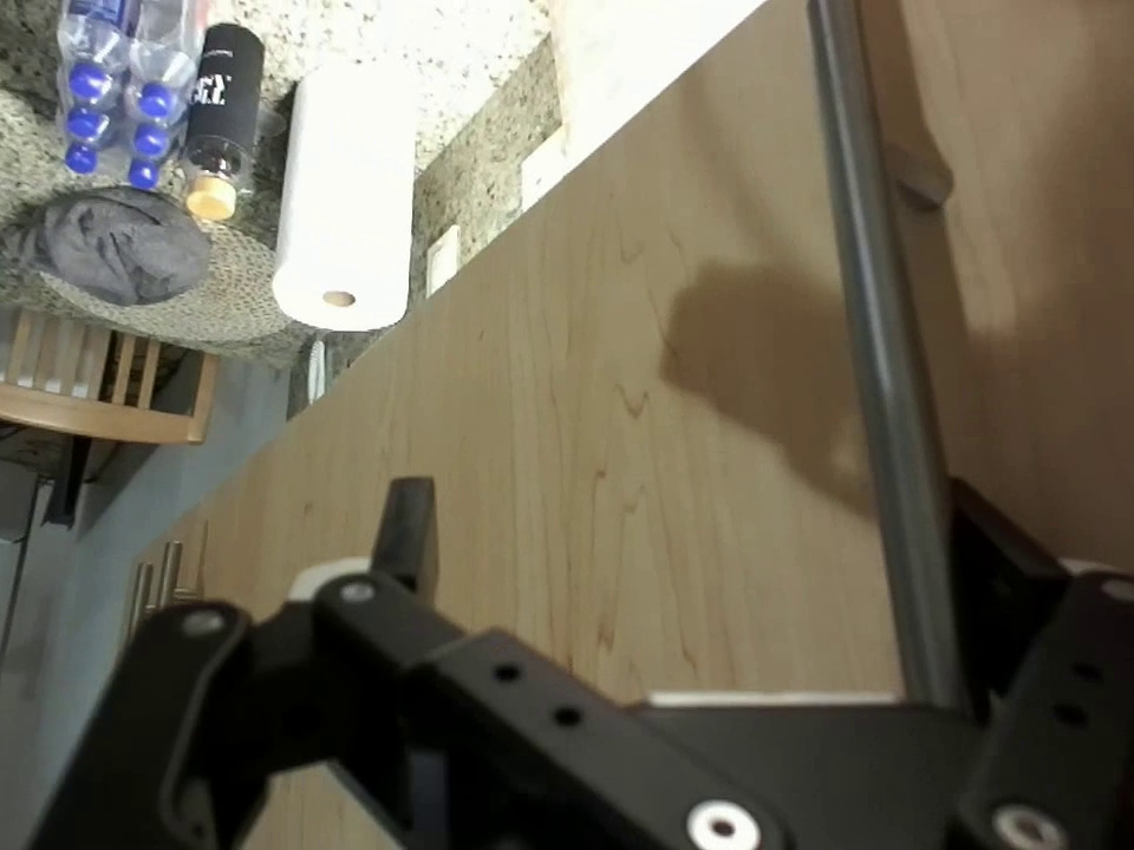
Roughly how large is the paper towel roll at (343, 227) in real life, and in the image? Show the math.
Physical span: about 32.9 cm
Opposite edges: (338, 330), (353, 63)
Apparent span = sqrt((353 - 338)^2 + (330 - 63)^2) = 267 px
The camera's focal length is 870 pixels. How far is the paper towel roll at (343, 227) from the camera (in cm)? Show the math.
Depth = focal length * physical span / apparent span = 870 * 32.9 / 267 = 107.2 cm
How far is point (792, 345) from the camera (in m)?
0.217
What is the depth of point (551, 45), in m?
1.001
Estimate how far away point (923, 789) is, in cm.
8.5
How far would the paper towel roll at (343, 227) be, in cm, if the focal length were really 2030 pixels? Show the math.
Depth = focal length * physical span / apparent span = 2030 * 32.9 / 267 = 250.1 cm
